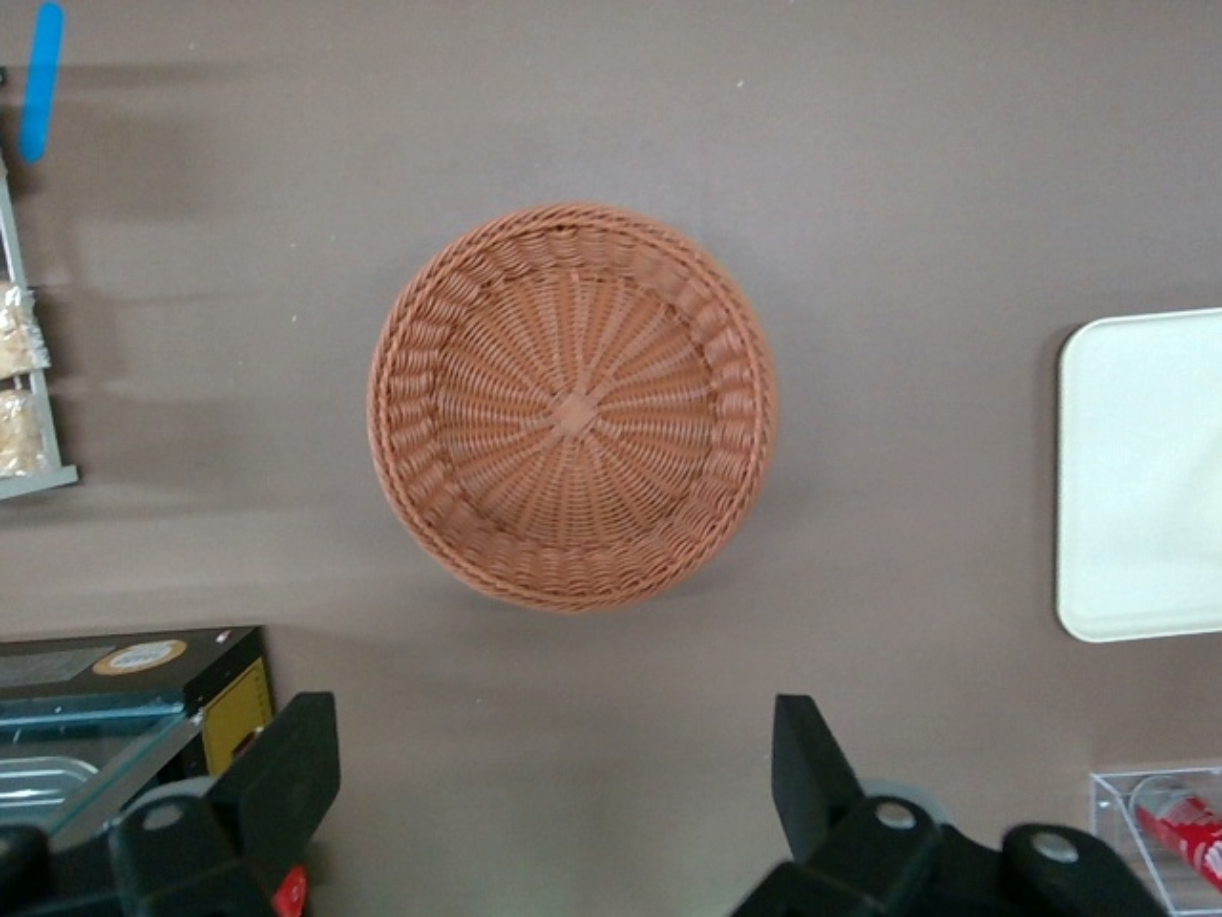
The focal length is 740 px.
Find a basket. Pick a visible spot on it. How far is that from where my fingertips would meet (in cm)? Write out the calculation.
Where the fingertips would meet: pixel (561, 705), depth: about 16.3 cm
Basket: pixel (430, 459), depth: about 57.0 cm
Forward = object depth - fingertip depth = 57.0 - 16.3 = 40.7 cm
Right of the fingertips: about -13.1 cm
Down from the fingertips: about -5.9 cm
Distance = sqrt(forward^2 + right^2 + down^2) = sqrt(40.7^2 + (-13.1)^2 + (-5.9)^2) = 43.2 cm
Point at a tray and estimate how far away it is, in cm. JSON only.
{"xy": [1144, 478], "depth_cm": 59.6}
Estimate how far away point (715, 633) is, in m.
0.619
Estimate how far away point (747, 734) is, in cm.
63.5
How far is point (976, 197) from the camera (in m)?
0.561
